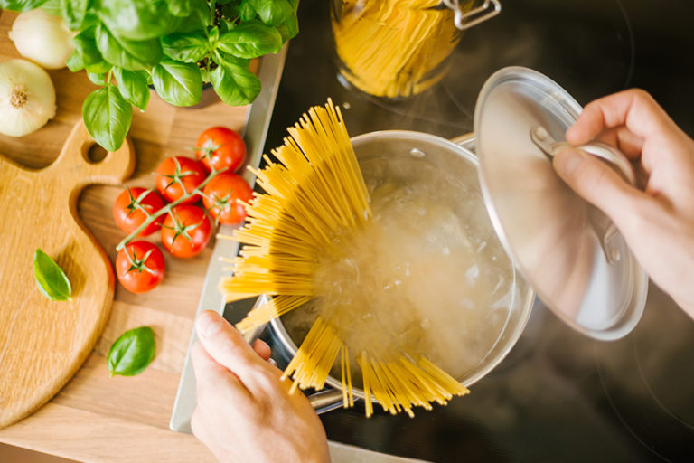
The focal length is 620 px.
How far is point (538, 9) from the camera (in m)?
0.651
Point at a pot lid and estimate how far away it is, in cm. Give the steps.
Position in the image: (550, 208)
Endpoints: (491, 78), (613, 338)
Apparent span = √((613 - 491)² + (338 - 78)²) = 287 px
Physical span ≈ 20.5 cm
Distance = focal length · physical span / apparent span = 620 · 20.5 / 287 = 44.3 cm
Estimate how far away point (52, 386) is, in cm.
55.5
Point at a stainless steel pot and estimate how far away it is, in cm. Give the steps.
Position in the image: (462, 171)
Endpoints: (361, 396), (435, 136)
Apparent span = √((435 - 361)² + (396 - 136)²) = 270 px
Physical span ≈ 22.6 cm
Distance = focal length · physical span / apparent span = 620 · 22.6 / 270 = 51.9 cm
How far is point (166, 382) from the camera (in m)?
0.572
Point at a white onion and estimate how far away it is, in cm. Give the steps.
Position in the image: (42, 38)
Endpoints: (15, 19), (68, 57)
Apparent span = √((68 - 15)² + (57 - 19)²) = 65 px
Physical span ≈ 6.0 cm
Distance = focal length · physical span / apparent span = 620 · 6.0 / 65 = 57.2 cm
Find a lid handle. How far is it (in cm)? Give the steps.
Position in the image: (601, 153)
Endpoints: (543, 127), (619, 258)
Apparent span = √((619 - 543)² + (258 - 127)²) = 151 px
Physical span ≈ 10.8 cm
Distance = focal length · physical span / apparent span = 620 · 10.8 / 151 = 44.3 cm
